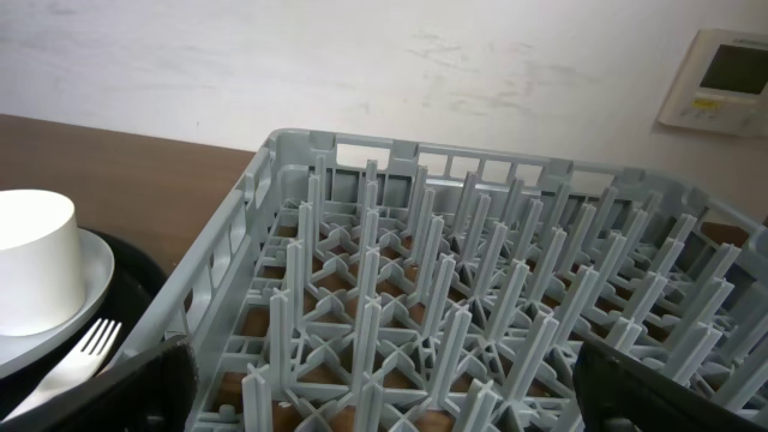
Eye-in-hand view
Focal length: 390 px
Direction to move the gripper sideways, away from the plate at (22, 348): right.
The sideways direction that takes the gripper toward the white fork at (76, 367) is left.
